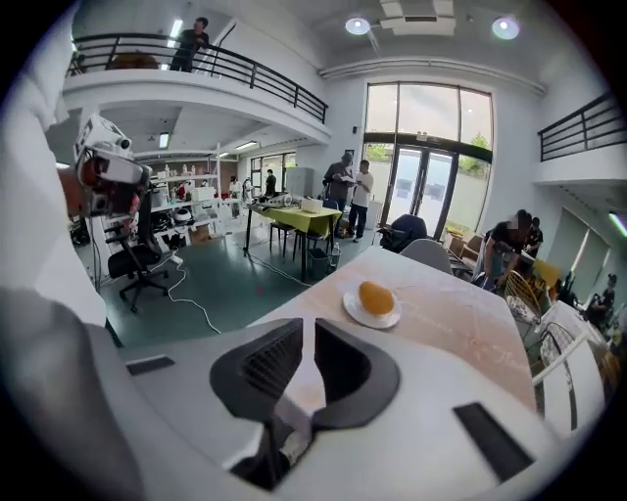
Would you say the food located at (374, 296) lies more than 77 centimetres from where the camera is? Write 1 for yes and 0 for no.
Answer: 0
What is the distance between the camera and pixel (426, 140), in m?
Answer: It's 2.688 metres away.
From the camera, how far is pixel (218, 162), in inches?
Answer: I'd say 82.5 inches.
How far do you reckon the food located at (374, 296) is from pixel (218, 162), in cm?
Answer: Around 294.7 centimetres, point to point.
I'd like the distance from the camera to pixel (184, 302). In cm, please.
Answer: I'd estimate 113.9 centimetres.
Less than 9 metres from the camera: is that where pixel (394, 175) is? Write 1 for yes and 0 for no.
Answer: 1
